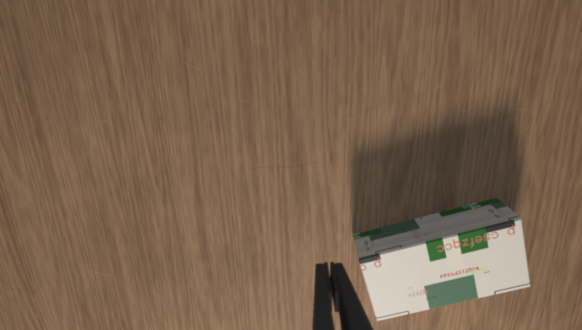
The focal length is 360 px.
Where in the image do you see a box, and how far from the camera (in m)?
(443, 258), 0.201 m

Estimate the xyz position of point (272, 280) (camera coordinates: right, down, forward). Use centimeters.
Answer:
(-1.3, 7.7, 24.3)

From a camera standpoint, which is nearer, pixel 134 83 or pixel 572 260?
pixel 134 83

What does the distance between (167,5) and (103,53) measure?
1.79 inches

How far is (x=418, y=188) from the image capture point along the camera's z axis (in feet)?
0.715

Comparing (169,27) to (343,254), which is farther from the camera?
(343,254)

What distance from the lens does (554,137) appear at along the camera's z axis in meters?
0.205

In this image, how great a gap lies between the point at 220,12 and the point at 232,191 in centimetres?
10.2

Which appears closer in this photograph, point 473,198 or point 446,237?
point 446,237

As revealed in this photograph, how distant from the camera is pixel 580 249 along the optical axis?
0.227 m

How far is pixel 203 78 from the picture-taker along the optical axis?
0.202 m

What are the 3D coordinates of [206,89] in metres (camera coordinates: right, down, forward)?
(-0.048, -0.042, 0.204)

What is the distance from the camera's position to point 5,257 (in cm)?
24.4

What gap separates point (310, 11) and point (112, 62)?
0.112 meters

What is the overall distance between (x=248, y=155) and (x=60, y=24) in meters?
0.123

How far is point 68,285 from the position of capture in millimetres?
250

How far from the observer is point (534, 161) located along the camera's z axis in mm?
210

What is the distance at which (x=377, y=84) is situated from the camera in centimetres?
20.0
